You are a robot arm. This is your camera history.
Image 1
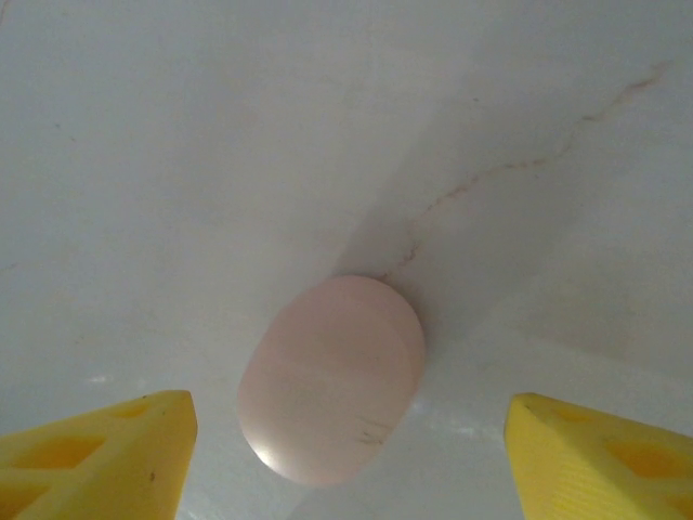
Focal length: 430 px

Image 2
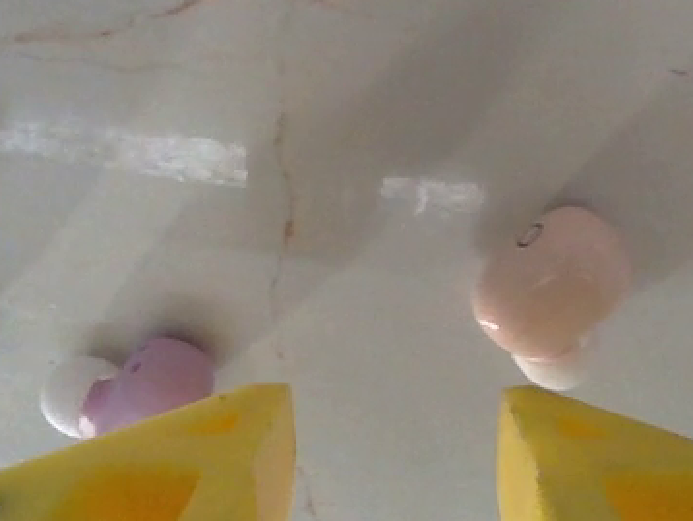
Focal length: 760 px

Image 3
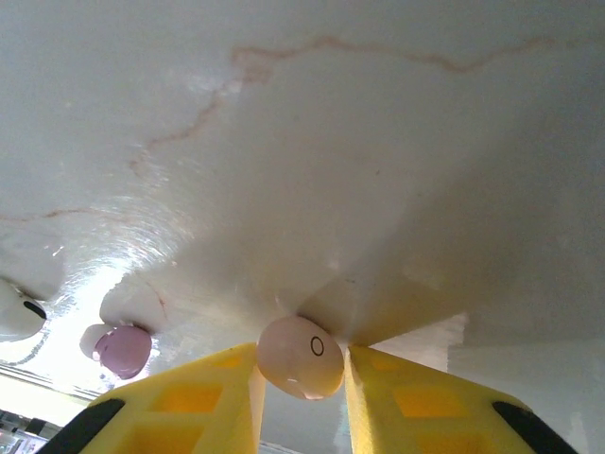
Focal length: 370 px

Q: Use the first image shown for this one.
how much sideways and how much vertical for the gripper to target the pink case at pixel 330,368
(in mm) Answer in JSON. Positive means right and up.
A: {"right_mm": -5, "up_mm": 1}
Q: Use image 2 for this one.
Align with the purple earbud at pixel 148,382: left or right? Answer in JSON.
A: {"answer": "left"}
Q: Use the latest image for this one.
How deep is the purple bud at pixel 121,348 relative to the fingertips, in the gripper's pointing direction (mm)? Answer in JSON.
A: {"answer_mm": 15}
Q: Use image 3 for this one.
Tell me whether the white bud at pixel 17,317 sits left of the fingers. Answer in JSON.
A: {"answer": true}
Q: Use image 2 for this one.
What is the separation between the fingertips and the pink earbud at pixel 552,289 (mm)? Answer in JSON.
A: {"answer_mm": 27}
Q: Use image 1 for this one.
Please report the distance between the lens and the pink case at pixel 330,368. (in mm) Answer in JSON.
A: {"answer_mm": 105}
